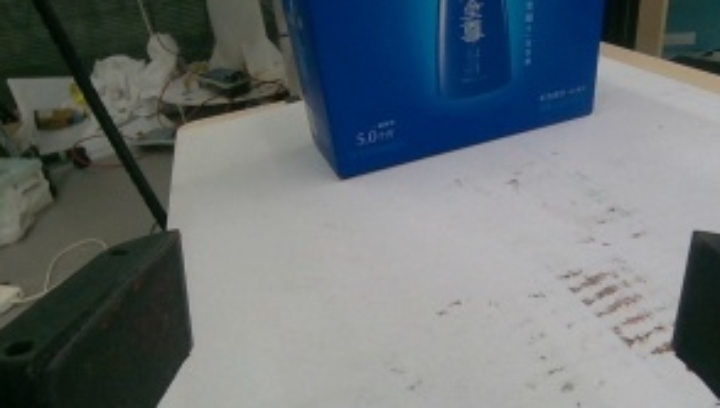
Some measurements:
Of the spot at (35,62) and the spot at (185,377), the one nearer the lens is the spot at (185,377).
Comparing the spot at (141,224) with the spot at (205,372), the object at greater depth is the spot at (141,224).
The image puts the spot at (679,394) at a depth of 21.8 cm.
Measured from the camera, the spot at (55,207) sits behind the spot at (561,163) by 178.7 cm.
